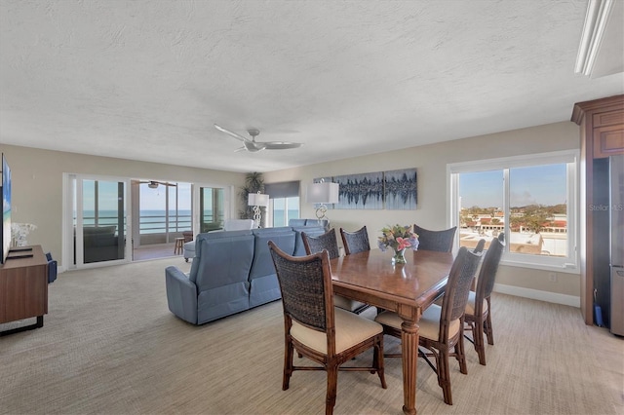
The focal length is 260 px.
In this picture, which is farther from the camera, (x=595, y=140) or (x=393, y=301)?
(x=595, y=140)

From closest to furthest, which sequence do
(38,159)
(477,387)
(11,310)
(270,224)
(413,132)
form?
(477,387), (11,310), (413,132), (38,159), (270,224)

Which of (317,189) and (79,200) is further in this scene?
(79,200)

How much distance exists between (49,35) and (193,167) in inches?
215

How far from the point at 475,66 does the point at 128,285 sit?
537 cm

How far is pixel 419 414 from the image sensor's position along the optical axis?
5.16 ft

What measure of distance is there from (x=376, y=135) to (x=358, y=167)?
1.61 meters

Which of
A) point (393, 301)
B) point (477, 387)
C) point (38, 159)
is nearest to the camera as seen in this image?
point (393, 301)

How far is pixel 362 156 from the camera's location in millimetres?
5578

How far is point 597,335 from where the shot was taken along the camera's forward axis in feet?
8.32

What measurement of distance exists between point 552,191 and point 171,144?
5.91 metres

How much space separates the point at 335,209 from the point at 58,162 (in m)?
5.69

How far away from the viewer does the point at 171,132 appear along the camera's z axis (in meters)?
3.82

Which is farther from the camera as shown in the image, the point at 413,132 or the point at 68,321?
the point at 413,132

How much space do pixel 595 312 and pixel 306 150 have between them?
175 inches

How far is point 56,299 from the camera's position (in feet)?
11.5

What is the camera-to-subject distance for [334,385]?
1.50 meters

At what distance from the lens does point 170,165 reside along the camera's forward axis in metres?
6.52

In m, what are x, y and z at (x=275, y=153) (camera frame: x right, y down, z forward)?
(-0.74, -1.10, 5.26)

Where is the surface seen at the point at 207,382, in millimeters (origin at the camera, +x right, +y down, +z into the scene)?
(-763, 1273, 1879)

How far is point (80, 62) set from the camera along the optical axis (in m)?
2.00

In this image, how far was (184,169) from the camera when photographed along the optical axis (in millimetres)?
6809

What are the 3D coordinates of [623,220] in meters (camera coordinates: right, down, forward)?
(3.04, 0.13, 2.52)
